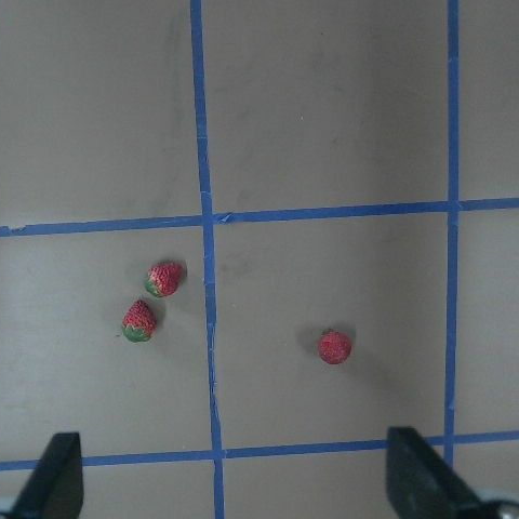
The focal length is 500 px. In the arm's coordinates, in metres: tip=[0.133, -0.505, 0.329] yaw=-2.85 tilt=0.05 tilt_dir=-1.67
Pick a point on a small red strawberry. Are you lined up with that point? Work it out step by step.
Small red strawberry: pixel (140, 319)
Going straight down, the gripper lands at: (203, 300)
Offset right in the picture ≈ -0.059 m
Offset up in the picture ≈ -0.013 m
Picture right, in the arm's axes = (cos(yaw), sin(yaw)) = (cos(-2.85), sin(-2.85)) = (-0.958, -0.287)
Picture up, in the arm's axes = (-sin(yaw), cos(yaw)) = (0.287, -0.958)
Move = offset right × picture right + offset up × picture up = -0.059 × (-0.958, -0.287) + (-0.013) × (0.287, -0.958) = (0.053, 0.029) m
Goal = tip + move = (0.133, -0.505) + (0.053, 0.029) = (0.186, -0.476) m
Length of the move = √(0.053² + 0.029²) = 0.060 m
Lined up (within 0.02 m)? 0.060 ≥ 0.02, so no
